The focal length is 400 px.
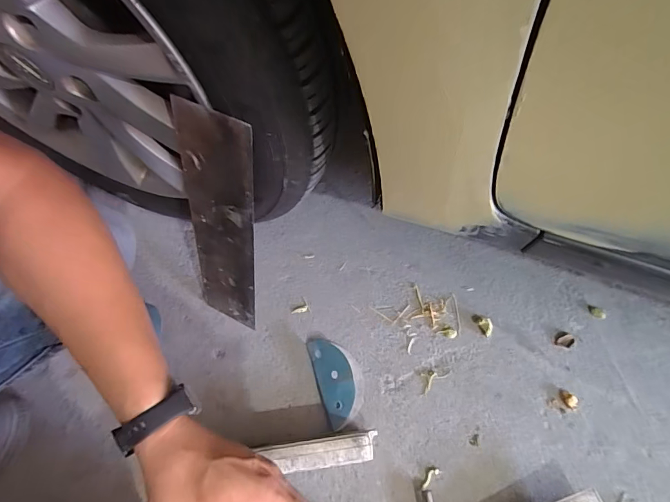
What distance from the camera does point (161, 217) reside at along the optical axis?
632mm

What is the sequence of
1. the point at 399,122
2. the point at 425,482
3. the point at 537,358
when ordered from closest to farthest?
the point at 399,122 < the point at 425,482 < the point at 537,358

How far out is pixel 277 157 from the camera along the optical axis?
36.9 cm

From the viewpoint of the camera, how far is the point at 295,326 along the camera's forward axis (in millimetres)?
578

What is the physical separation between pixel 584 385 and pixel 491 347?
12.6cm

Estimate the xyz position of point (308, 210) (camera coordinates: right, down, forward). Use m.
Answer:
(-0.042, -0.065, 0.646)

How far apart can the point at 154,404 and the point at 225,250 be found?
224 millimetres

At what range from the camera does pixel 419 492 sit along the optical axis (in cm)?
48.4

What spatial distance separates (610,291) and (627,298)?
0.080 feet

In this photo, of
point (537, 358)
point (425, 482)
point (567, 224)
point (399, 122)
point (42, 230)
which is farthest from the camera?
point (537, 358)

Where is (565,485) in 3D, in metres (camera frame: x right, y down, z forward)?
(0.281, 0.287, 0.486)

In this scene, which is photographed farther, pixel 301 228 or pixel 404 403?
pixel 301 228

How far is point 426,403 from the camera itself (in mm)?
530

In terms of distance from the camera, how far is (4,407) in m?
0.515

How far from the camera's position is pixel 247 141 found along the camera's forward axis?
0.346m

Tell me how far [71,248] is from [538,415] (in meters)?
0.556

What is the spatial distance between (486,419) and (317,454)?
0.227 metres

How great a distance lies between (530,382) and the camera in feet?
1.757

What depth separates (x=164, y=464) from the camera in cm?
26.1

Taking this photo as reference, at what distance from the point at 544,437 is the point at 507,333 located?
0.449 feet

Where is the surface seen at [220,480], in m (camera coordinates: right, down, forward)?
(-0.076, 0.151, 0.262)

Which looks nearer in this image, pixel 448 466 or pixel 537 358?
pixel 448 466

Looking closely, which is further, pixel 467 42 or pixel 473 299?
pixel 473 299
